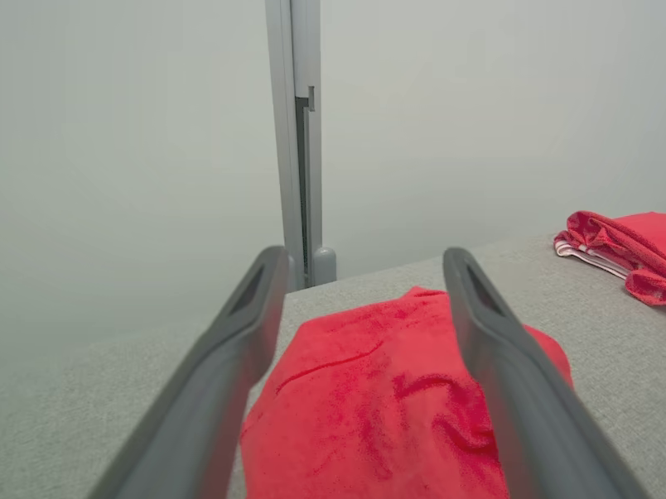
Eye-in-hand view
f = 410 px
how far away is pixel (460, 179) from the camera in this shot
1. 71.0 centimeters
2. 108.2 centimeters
1

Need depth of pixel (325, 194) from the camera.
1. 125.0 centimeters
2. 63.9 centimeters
2

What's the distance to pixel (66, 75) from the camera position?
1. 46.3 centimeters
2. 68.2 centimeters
1

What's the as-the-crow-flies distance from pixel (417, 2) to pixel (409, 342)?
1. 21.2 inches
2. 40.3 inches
1

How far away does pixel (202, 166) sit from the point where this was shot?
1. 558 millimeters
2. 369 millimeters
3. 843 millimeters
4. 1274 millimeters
1

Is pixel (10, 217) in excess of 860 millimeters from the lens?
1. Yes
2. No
2

